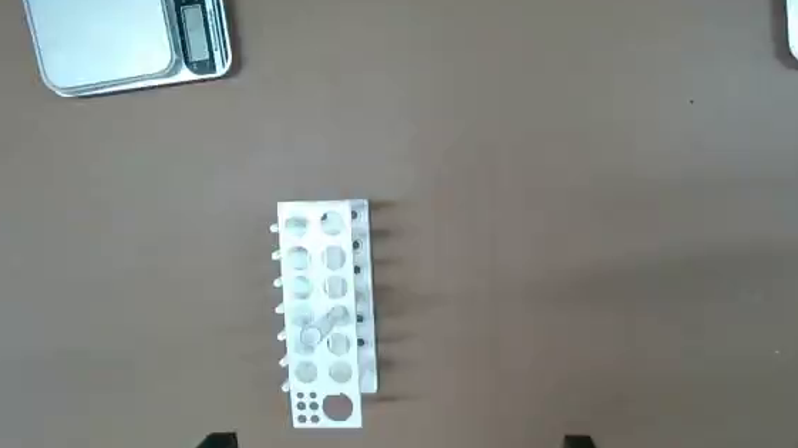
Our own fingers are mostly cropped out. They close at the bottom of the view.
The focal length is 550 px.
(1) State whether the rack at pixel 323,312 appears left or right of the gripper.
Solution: left
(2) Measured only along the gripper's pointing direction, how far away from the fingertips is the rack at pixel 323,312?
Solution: 373 mm
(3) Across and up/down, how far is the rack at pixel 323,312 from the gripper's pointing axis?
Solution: 104 mm left; 44 mm down
